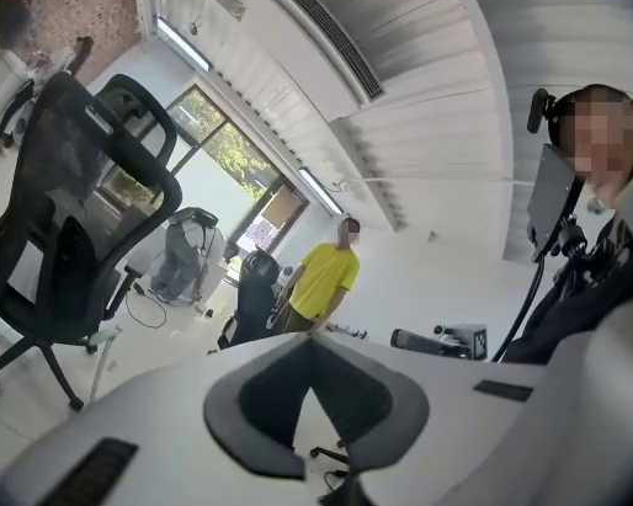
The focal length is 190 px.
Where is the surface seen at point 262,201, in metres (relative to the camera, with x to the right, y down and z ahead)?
(-1.627, -1.558, 5.376)

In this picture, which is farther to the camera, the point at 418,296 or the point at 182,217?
the point at 418,296

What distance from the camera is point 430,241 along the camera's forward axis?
4.142 m

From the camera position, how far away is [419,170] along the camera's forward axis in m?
2.835

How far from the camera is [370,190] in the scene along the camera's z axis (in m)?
3.810

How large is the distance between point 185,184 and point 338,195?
4.284 m

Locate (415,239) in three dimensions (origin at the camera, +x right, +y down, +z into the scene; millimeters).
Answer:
(2519, -312, 4430)

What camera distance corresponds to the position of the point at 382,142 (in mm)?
2760

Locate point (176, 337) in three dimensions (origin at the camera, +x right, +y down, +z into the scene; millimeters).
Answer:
(-1647, 1051, 1839)

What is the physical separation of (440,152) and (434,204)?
4.360ft

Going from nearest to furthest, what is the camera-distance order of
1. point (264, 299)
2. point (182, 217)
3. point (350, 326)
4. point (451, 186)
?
point (264, 299) < point (182, 217) < point (451, 186) < point (350, 326)

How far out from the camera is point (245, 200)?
5075 millimetres

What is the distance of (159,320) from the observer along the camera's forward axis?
1.836 meters

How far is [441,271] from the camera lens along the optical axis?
3.668m

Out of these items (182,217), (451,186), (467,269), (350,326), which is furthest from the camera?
(350,326)

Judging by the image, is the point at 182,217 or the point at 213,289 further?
the point at 213,289

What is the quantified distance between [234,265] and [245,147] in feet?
11.515

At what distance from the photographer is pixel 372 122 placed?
250.3cm

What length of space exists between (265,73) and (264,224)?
13.254ft

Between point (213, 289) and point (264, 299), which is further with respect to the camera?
point (213, 289)

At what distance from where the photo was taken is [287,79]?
2.193 m

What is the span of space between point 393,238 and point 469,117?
3.561 metres

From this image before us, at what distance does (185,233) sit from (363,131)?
3.190 m
